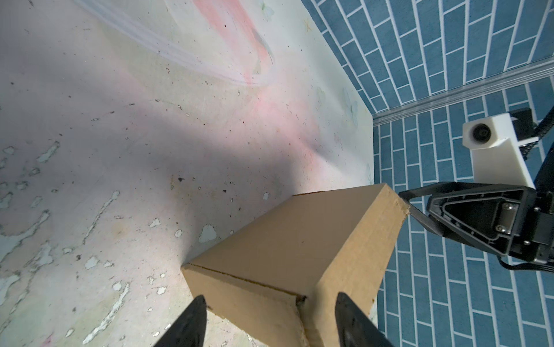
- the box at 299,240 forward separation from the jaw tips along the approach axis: 61 millimeters.
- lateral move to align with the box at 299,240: Right 26 millimeters.
